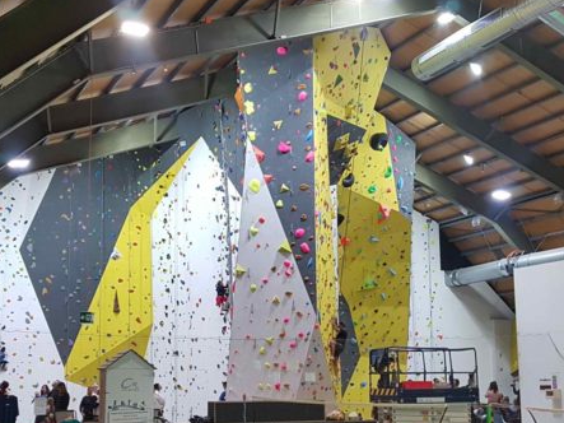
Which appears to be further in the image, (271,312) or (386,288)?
(386,288)

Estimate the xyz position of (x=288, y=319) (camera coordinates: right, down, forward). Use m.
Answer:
(0.13, 2.16, 16.14)

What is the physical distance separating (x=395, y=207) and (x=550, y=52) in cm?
528

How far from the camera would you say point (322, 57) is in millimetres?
17661

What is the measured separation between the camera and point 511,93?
21999 millimetres

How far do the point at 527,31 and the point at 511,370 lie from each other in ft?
53.3

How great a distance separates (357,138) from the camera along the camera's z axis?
19198 mm

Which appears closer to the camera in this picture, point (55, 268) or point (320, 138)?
point (320, 138)

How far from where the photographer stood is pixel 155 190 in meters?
22.5

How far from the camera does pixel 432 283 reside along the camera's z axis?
3048cm

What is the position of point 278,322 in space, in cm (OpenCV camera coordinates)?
(-8, 224, 1618)

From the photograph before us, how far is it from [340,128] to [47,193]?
811 cm

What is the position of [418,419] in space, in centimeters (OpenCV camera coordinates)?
(282, 431, 1663)

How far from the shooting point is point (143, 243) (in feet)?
72.4

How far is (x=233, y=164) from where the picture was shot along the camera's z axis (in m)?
19.1

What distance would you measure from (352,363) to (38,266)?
8.41 meters

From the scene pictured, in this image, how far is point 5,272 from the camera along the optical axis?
20.3 m

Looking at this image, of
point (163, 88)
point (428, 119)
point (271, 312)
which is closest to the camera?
point (271, 312)

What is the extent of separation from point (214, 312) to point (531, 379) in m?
8.72

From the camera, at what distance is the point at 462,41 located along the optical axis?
57.0 ft

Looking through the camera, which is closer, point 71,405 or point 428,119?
point 71,405

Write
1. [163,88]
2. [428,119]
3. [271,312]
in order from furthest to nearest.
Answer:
[428,119]
[163,88]
[271,312]

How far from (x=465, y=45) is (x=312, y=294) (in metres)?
6.31
